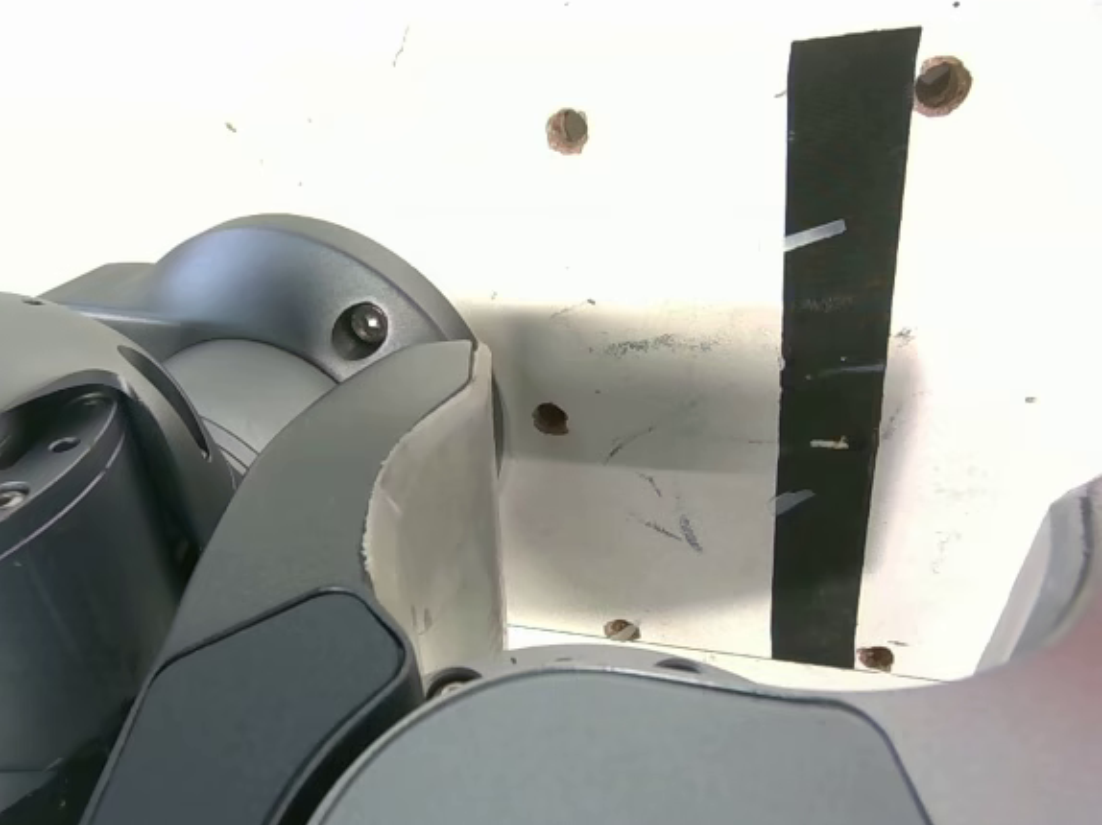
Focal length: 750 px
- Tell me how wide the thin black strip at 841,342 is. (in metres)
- 0.020 metres.
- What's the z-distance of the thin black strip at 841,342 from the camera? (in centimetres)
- 15.4 centimetres.
